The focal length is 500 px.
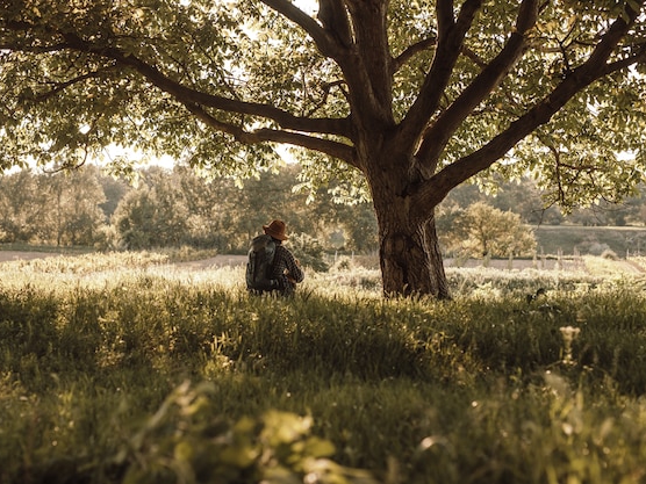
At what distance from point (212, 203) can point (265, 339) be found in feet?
154

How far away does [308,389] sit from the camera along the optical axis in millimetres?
3430

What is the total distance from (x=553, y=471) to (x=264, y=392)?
1.91 metres

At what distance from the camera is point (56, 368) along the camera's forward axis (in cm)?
429

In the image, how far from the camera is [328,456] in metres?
2.24

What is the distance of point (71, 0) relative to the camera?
7815 mm

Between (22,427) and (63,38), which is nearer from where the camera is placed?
(22,427)

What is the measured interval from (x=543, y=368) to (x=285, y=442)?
9.06 ft

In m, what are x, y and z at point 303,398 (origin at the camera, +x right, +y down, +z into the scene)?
(-0.12, 0.95, 3.05)

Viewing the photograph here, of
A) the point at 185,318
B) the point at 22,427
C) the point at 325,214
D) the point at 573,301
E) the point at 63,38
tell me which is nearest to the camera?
the point at 22,427

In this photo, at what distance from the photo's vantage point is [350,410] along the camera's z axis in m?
2.77

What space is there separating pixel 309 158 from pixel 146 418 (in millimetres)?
11323

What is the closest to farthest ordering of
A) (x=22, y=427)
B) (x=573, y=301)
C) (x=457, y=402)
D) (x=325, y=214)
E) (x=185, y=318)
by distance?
(x=22, y=427), (x=457, y=402), (x=185, y=318), (x=573, y=301), (x=325, y=214)

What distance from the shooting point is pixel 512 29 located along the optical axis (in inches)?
278

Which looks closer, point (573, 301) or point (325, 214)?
point (573, 301)

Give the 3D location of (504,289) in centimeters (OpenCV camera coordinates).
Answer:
(643, 169, 1803)

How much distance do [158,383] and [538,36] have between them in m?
6.34

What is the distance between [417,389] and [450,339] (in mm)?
1267

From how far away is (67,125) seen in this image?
29.5ft

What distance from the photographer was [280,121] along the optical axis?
27.8 feet

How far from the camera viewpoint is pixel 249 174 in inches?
484

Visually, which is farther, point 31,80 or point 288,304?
point 31,80

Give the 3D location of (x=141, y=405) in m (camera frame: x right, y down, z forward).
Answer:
(-1.08, 0.97, 2.95)
